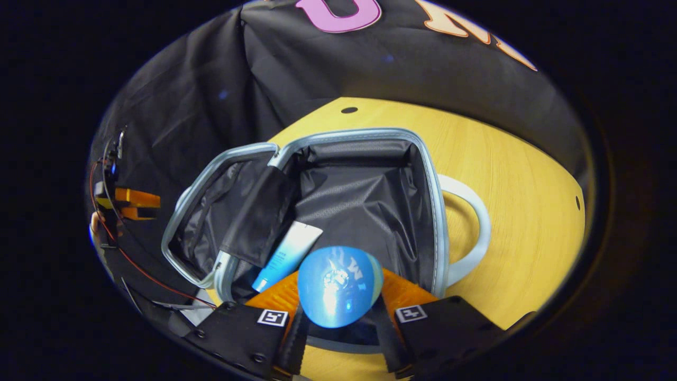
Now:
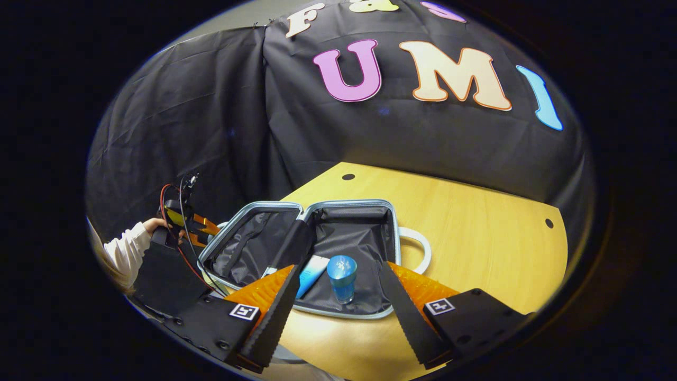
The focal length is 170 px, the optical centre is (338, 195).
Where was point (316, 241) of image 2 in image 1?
[299, 197]
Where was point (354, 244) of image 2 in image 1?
[357, 201]
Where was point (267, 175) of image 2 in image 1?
[255, 123]
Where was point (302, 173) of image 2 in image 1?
[295, 113]
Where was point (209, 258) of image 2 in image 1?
[175, 235]
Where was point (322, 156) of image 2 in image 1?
[317, 94]
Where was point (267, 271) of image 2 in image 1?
[220, 257]
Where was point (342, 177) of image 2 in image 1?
[342, 110]
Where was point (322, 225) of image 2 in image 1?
[310, 171]
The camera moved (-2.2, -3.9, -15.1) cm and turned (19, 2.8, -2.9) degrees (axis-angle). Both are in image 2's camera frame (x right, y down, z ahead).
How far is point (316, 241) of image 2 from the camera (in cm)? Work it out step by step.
Same point in image 1: (299, 197)
Lens distortion: too large to triangulate
Depth ~ 40.1 cm
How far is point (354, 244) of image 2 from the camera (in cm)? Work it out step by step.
Same point in image 1: (357, 201)
Lens distortion: too large to triangulate
Depth ~ 38.3 cm
